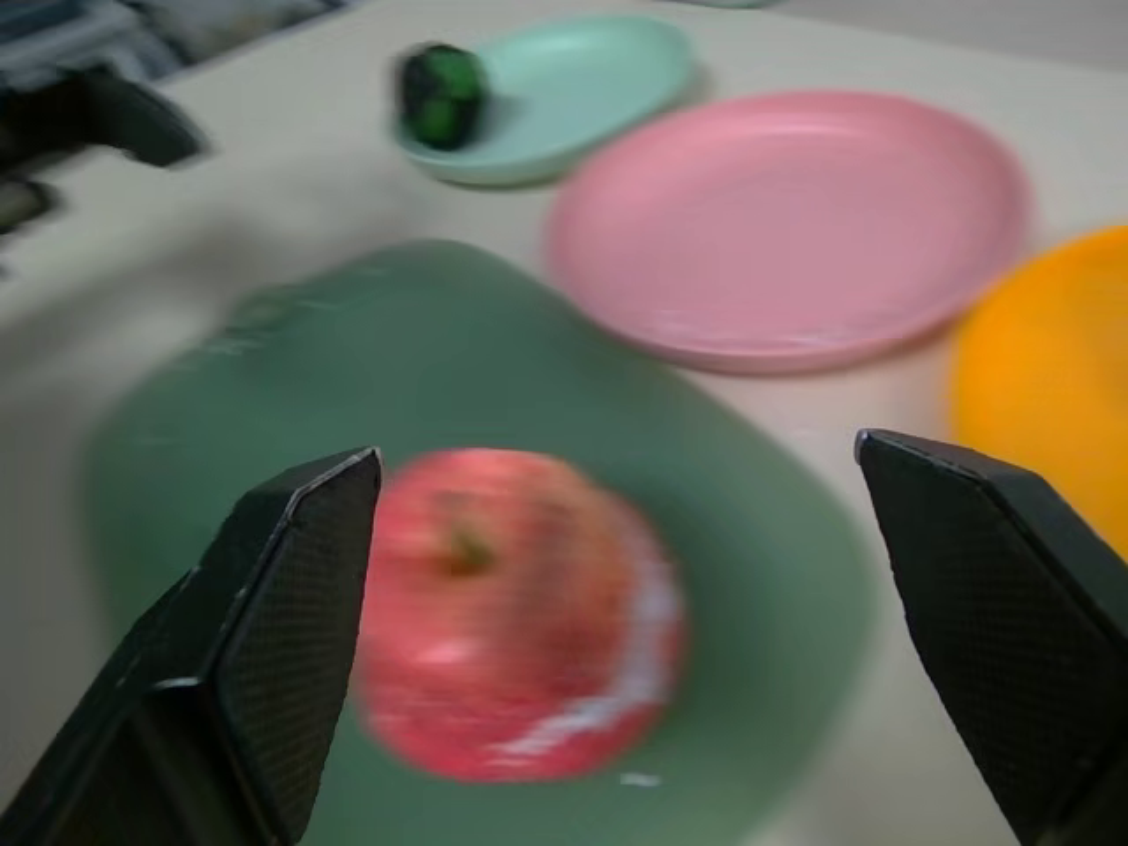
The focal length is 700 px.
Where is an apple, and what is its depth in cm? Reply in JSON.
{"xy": [522, 621], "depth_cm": 13.9}
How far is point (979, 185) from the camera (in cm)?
27.8
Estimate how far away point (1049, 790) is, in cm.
6.4
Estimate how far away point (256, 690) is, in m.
0.061
